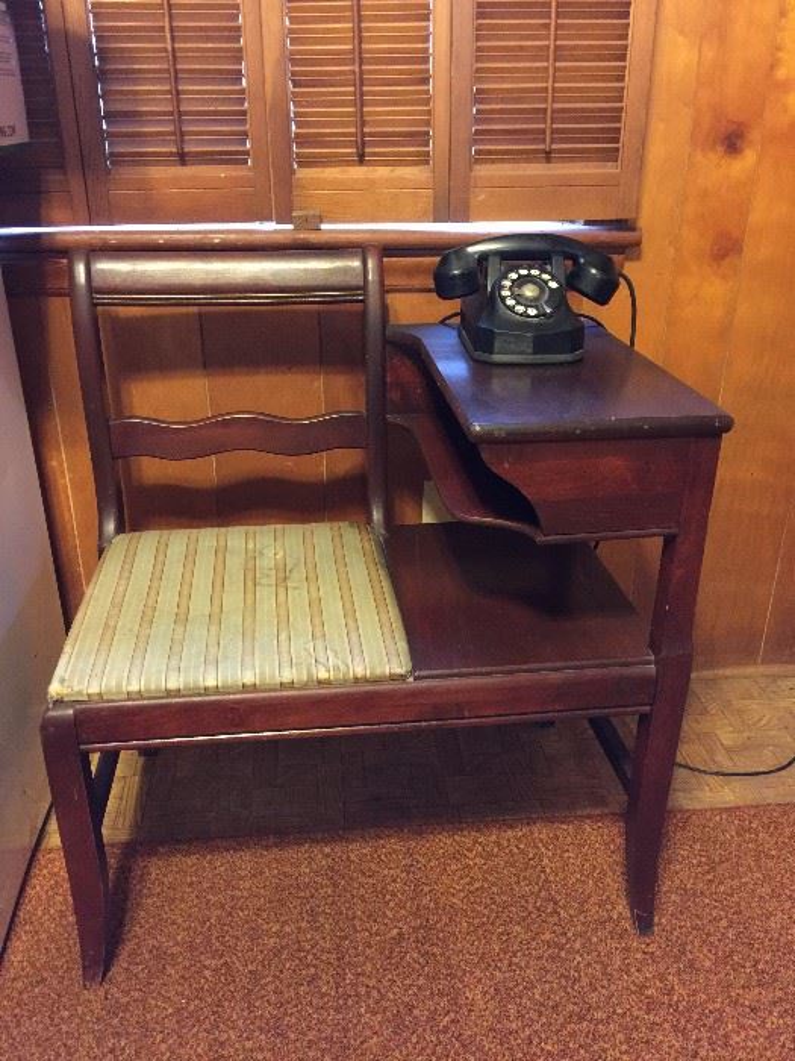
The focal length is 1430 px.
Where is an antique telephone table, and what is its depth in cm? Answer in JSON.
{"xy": [565, 507], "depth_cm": 154.5}
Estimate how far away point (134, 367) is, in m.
1.976
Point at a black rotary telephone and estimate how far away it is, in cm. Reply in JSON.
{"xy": [524, 296], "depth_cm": 171.4}
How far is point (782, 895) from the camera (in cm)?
189.1
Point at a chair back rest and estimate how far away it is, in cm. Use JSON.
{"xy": [227, 293], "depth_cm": 180.9}
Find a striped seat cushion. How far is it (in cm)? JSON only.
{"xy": [235, 614], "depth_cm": 169.4}
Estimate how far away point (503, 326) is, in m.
1.681
